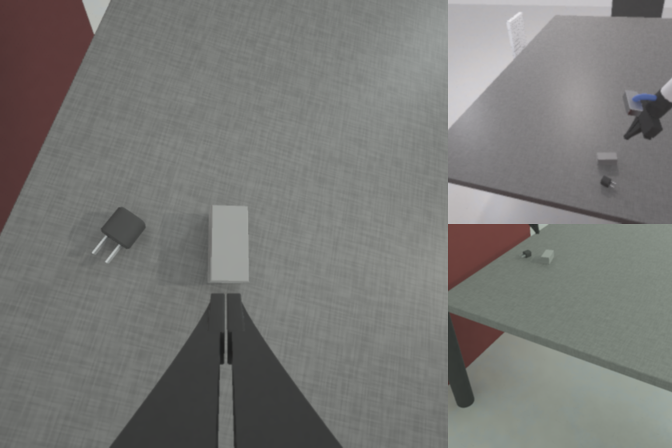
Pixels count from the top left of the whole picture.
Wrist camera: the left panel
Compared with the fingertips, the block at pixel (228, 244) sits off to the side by 0.2 centimetres to the right.
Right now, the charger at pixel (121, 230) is 13.2 centimetres from the gripper tips.
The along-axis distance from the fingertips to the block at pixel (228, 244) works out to 10.5 centimetres.
